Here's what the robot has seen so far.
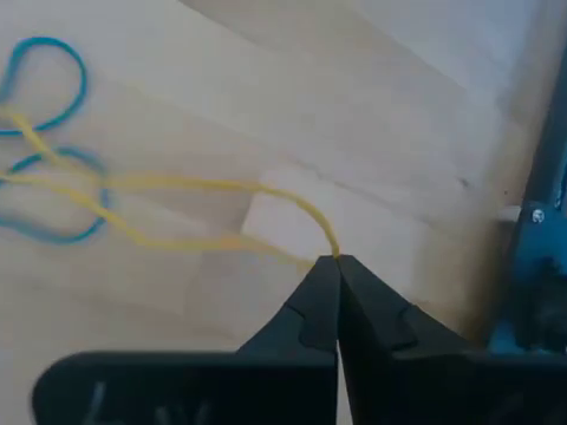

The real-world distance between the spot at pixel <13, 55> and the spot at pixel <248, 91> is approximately 9.8 cm.
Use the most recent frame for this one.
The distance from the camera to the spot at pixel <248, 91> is 19.2 cm.
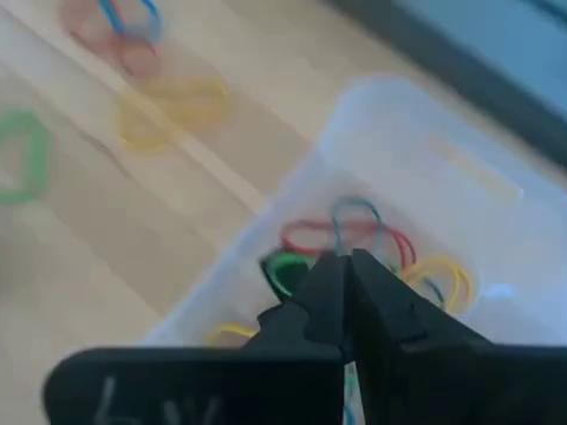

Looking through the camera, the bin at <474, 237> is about 24.3 cm away.
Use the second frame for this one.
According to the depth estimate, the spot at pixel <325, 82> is 27.3 cm from the camera.
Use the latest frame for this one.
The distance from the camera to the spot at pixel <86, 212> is 23.8 cm.
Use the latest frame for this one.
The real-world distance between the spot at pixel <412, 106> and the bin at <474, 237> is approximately 10.0 cm.
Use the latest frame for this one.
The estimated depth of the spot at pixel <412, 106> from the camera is 27.0 cm.
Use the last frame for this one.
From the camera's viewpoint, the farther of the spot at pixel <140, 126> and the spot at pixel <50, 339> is the spot at pixel <140, 126>.
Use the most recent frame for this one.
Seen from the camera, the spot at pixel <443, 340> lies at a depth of 6.0 cm.
